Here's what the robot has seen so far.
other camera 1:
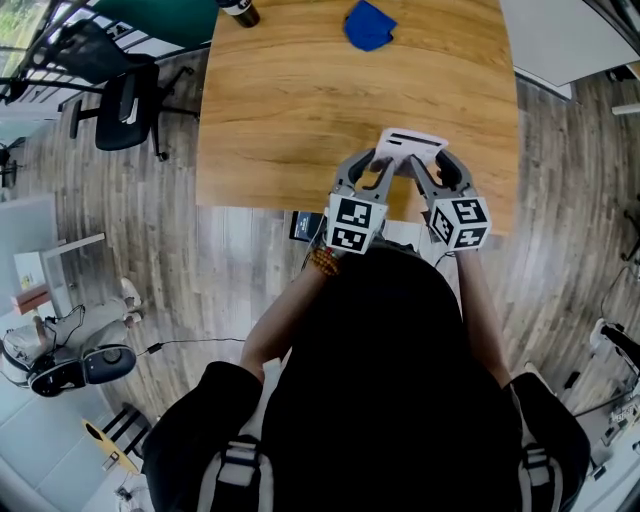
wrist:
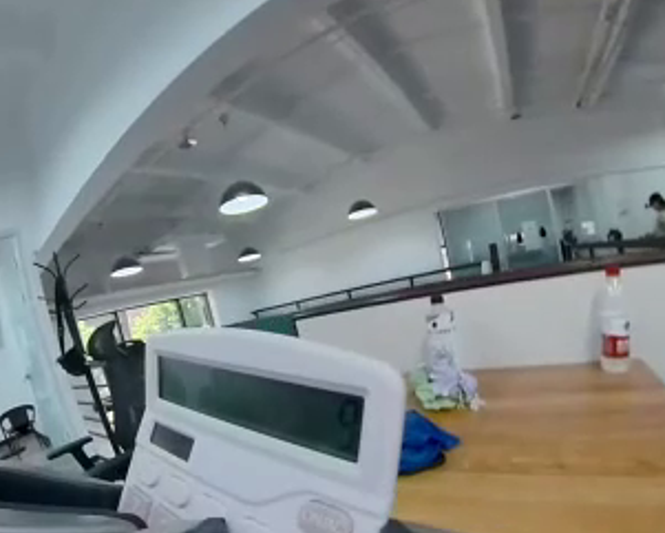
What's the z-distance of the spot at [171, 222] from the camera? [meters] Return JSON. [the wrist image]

{"answer_m": 5.63}

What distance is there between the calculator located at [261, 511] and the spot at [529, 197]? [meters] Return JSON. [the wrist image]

{"answer_m": 6.32}

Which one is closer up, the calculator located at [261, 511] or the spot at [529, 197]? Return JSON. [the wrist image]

{"answer": "calculator located at [261, 511]"}

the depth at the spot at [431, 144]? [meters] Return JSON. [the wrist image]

{"answer_m": 5.88}

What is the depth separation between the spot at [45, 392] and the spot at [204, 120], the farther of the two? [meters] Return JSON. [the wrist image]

{"answer_m": 1.39}

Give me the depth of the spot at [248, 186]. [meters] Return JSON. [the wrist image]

{"answer_m": 3.33}

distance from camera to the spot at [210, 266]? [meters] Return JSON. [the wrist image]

{"answer_m": 6.10}

